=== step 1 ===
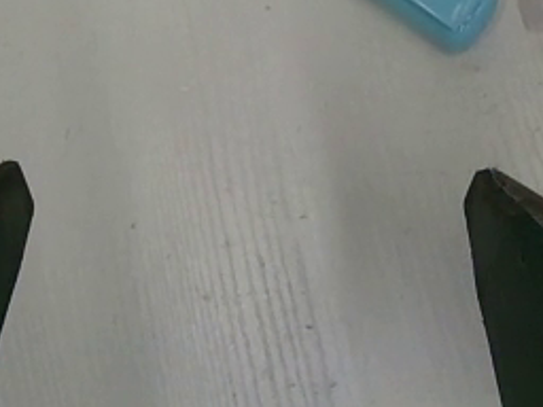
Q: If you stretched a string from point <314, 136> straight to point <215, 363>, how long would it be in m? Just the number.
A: 0.081
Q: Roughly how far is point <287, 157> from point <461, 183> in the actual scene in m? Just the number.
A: 0.056
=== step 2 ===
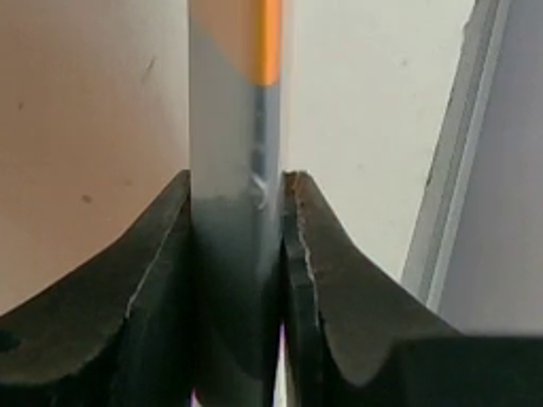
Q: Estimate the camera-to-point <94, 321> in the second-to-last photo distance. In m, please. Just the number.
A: 0.289
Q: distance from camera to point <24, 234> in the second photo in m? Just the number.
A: 0.366
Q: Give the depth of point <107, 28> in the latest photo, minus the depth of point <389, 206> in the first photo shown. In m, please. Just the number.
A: 0.124
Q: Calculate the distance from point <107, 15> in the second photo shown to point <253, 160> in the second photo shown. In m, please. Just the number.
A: 0.306
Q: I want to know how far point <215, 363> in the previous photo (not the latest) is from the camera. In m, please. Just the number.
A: 0.279
